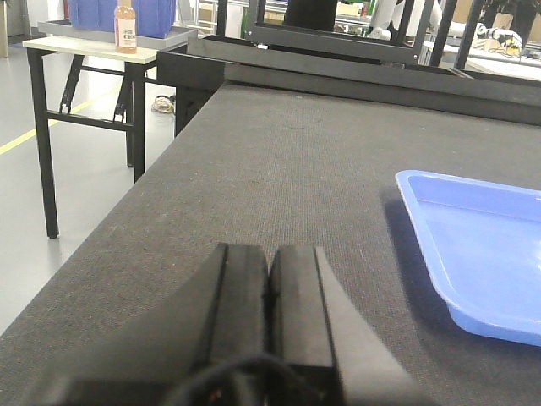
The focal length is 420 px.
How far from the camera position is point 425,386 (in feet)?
0.843

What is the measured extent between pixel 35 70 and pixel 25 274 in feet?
2.280

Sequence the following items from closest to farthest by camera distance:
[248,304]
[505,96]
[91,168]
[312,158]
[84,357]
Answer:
[84,357], [248,304], [312,158], [505,96], [91,168]

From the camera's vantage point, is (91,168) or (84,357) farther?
(91,168)

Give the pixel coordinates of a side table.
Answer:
[85, 50]

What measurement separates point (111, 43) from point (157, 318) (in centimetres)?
153.6

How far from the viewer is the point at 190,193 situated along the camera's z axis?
46.4cm

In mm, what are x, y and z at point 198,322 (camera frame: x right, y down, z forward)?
(-11, 25, 75)

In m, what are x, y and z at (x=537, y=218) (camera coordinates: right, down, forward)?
(0.313, 0.039, 0.476)

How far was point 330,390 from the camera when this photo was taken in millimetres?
67

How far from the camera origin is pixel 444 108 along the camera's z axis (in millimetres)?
943

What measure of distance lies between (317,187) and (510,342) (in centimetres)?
26.7

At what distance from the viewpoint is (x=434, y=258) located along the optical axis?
0.340 m

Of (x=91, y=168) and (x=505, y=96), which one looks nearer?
(x=505, y=96)

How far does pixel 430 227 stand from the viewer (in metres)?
0.456

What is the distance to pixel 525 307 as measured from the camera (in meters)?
0.345

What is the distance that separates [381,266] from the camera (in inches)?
14.59

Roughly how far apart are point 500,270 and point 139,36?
4.474 ft
